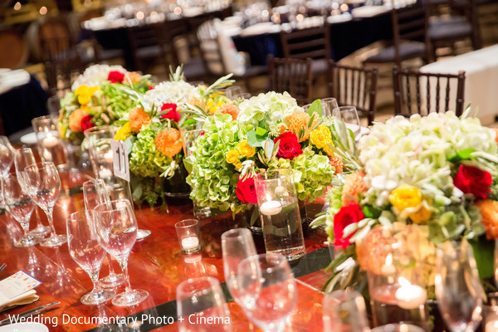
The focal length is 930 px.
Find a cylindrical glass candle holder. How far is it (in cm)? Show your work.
Pixel: (280, 213)
Opposite edges: (271, 170), (290, 260)
Span in pixels = √((290 - 271)² + (260 - 170)²) = 92 px
Physical span ≈ 19.5 cm
Depth = focal length × physical span / span in pixels = 930 × 19.5 / 92 = 197.1 cm
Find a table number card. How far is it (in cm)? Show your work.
Pixel: (120, 159)
Opposite edges: (116, 140), (125, 180)
Span in pixels = √((125 - 116)² + (180 - 140)²) = 41 px
Physical span ≈ 10.0 cm
Depth = focal length × physical span / span in pixels = 930 × 10.0 / 41 = 226.8 cm
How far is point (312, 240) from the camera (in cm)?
205.8
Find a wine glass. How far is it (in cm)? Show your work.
Pixel: (90, 203)
Opposite edges: (91, 180), (113, 286)
Span in pixels = √((113 - 91)² + (286 - 180)²) = 108 px
Physical span ≈ 25.5 cm
Depth = focal length × physical span / span in pixels = 930 × 25.5 / 108 = 219.6 cm
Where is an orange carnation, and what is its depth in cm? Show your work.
Pixel: (353, 187)
Opposite edges: (345, 205), (360, 172)
Span in pixels = √((360 - 345)² + (205 - 172)²) = 36 px
Physical span ≈ 6.8 cm
Depth = focal length × physical span / span in pixels = 930 × 6.8 / 36 = 175.7 cm
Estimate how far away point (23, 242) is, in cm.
230.6
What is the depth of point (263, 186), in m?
1.974
